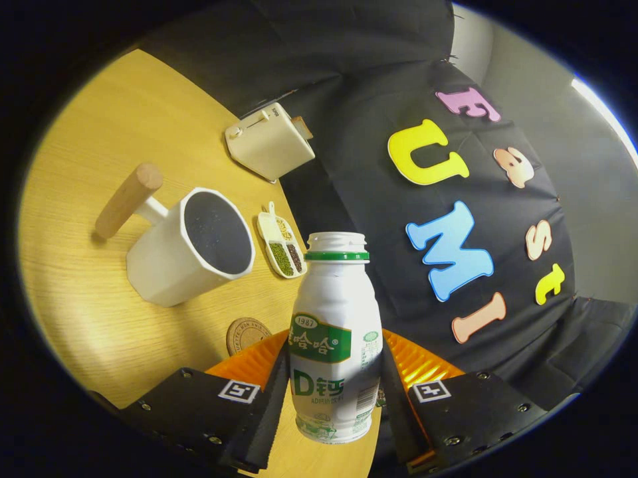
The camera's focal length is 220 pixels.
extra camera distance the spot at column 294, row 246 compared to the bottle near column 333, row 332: 427 mm
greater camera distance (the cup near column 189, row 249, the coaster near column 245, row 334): The coaster
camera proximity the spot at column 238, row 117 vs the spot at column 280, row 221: The spot at column 280, row 221
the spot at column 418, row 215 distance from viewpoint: 710 mm
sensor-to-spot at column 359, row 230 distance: 754 mm
